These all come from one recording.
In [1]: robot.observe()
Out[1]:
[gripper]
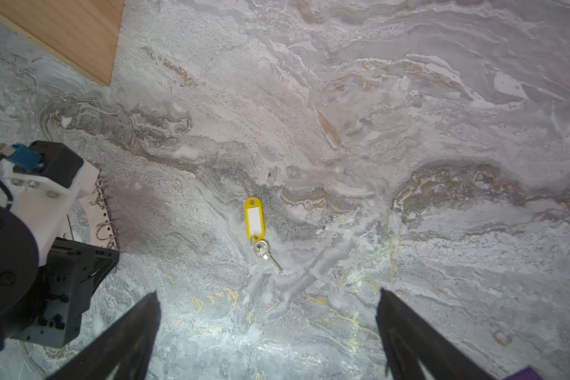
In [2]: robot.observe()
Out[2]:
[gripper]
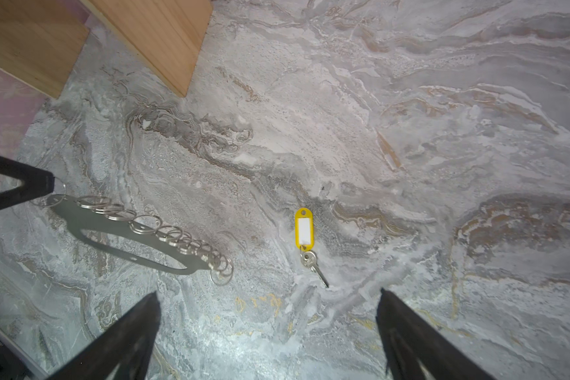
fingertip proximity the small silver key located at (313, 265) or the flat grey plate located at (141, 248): the small silver key
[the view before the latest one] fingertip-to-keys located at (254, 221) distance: 7 in
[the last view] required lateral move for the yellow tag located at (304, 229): right
